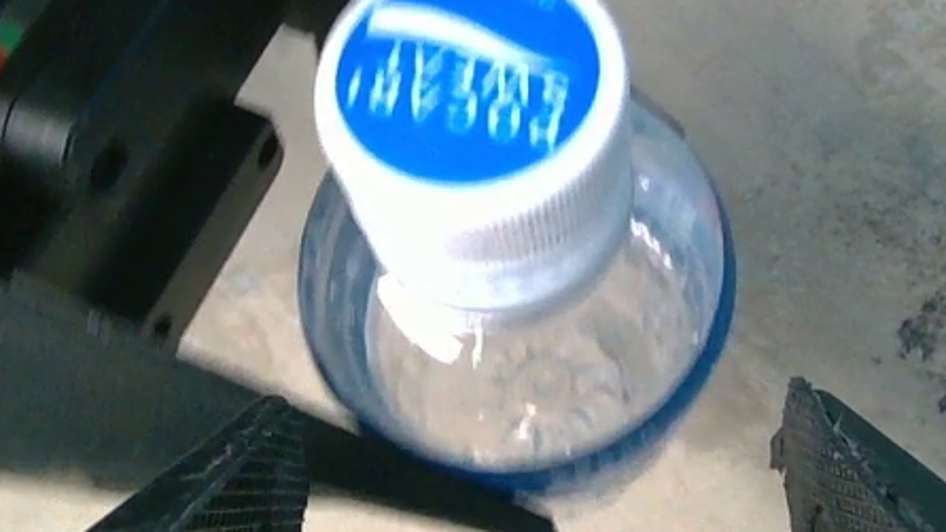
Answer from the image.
(1) Reading the photo as a north-up map, which of the bottle seen at 516,274 or the blue-topped white plastic cap seen at 474,128 would you reach first when walking in from its southern edge?
[1] the blue-topped white plastic cap [2] the bottle
Solution: 2
(2) Sweeping a ruler's edge top-to-bottom across the picture, which object does it meet first, the blue-topped white plastic cap seen at 474,128 or the bottle seen at 516,274?
[1] the blue-topped white plastic cap [2] the bottle
Solution: 1
